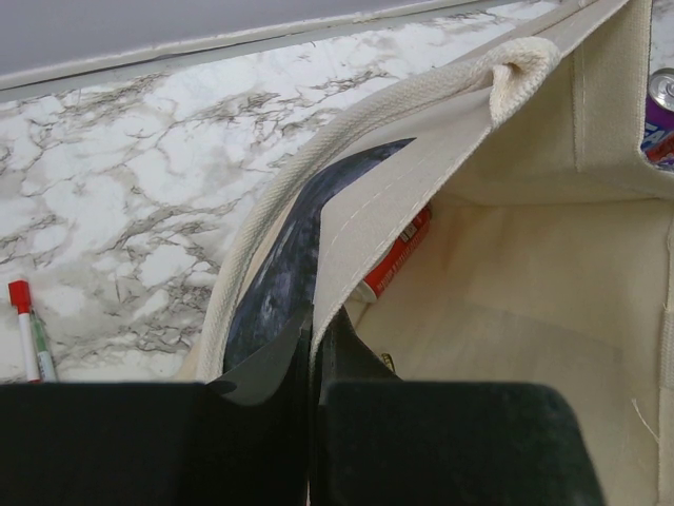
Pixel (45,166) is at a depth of 18.0 inches.
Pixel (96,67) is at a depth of 19.8 inches.
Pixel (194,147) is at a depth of 18.7 inches.
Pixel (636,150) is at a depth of 6.6 inches.
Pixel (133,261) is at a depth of 16.9 inches.
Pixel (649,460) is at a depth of 9.0 inches.
